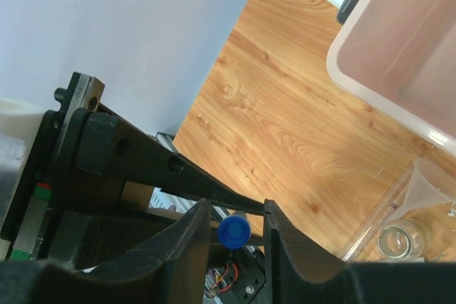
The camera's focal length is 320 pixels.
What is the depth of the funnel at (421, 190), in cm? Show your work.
True size ≈ 4.9 cm
Opposite edges: (413, 162), (426, 206)
Size in pixels = sqrt((426 - 413)^2 + (206 - 162)^2) = 46 px
Depth = focal length * true size / size in pixels = 320 * 4.9 / 46 = 34.1 cm
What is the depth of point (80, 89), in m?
0.128
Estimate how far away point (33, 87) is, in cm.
51.6
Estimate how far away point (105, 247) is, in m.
0.127
